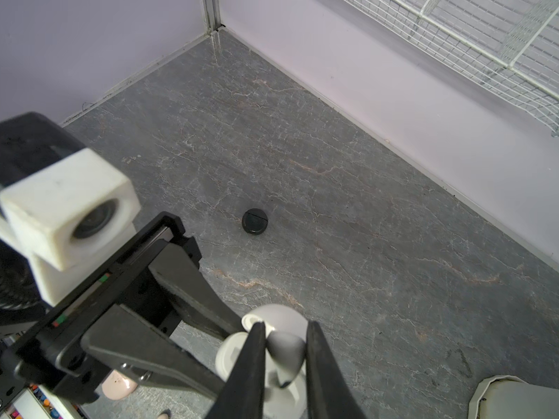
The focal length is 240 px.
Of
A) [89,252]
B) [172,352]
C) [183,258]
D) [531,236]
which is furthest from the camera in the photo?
[531,236]

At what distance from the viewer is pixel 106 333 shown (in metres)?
0.117

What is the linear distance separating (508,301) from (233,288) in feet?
1.753

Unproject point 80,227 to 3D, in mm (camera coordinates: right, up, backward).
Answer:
(-73, -6, -88)

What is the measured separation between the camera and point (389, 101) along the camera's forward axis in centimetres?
52.2

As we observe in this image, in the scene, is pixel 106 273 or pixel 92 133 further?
pixel 92 133

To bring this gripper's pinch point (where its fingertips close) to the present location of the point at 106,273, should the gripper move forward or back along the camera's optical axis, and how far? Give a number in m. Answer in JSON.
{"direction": "forward", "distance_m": 0.043}

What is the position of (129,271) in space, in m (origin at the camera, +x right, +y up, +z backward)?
(-0.085, -0.033, -0.137)

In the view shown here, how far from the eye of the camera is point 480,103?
1.373ft

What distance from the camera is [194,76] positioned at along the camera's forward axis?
1.926 feet

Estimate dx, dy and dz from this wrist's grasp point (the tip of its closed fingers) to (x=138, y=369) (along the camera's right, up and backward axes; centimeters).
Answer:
(-7.0, -2.6, -2.3)

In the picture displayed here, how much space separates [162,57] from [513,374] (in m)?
0.984

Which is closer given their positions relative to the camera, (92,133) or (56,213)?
(56,213)

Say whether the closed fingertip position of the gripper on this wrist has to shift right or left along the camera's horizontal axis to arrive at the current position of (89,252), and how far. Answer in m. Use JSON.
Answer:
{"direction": "left", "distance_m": 0.078}

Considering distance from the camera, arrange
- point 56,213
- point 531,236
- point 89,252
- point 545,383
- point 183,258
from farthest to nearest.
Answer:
1. point 531,236
2. point 545,383
3. point 183,258
4. point 89,252
5. point 56,213

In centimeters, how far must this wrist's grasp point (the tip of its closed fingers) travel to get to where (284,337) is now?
0.2

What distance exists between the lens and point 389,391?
0.388 metres

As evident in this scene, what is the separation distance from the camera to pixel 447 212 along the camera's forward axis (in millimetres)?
519

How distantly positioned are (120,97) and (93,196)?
59.7 centimetres

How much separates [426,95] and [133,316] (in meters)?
0.576

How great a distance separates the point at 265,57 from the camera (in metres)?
0.639

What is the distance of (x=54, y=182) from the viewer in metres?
0.079

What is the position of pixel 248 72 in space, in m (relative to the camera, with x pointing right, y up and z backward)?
(-0.081, 0.341, -0.612)

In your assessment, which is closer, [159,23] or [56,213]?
[56,213]

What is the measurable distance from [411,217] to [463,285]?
0.154m

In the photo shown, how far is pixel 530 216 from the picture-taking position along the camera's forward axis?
0.487 meters

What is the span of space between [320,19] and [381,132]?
28.1 cm
